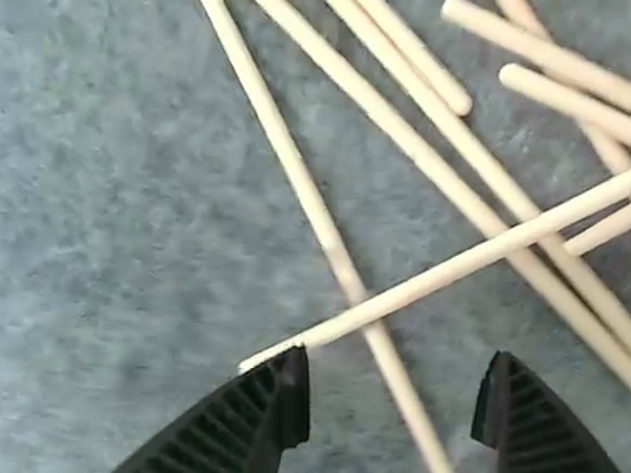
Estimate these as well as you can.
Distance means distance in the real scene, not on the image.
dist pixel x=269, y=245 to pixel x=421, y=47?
2.8 inches

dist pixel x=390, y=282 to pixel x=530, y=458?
3.6 inches

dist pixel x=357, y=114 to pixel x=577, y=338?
3.5 inches

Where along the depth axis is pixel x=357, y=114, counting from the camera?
7.1 inches

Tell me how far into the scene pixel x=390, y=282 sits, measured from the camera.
7.2 inches

